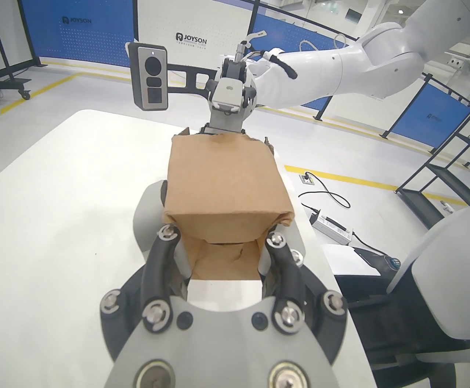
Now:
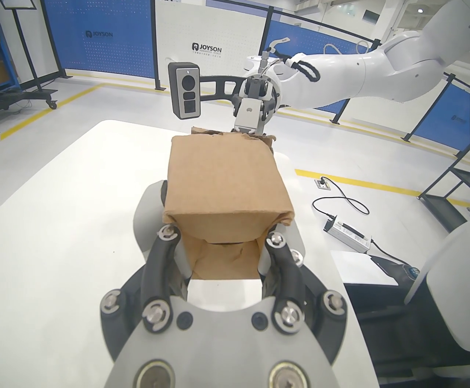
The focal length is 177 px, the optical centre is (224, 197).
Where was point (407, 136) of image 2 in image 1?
[385, 133]
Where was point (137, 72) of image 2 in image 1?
[118, 61]
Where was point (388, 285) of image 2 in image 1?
[371, 276]
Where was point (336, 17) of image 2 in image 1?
[320, 14]
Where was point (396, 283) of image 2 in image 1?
[379, 274]
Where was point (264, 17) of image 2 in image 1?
[250, 10]
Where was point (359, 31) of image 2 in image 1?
[341, 28]
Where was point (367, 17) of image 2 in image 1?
[349, 15]
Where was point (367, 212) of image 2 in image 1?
[348, 206]
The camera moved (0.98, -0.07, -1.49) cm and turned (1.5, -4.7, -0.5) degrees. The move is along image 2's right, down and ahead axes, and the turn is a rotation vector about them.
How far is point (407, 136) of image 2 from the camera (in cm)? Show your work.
Match in image 1: (385, 133)
Lens distortion: too large to triangulate
Depth: about 293.2 cm
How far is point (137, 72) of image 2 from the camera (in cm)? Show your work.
Match in image 1: (118, 61)
Lens distortion: too large to triangulate
Depth: about 252.7 cm
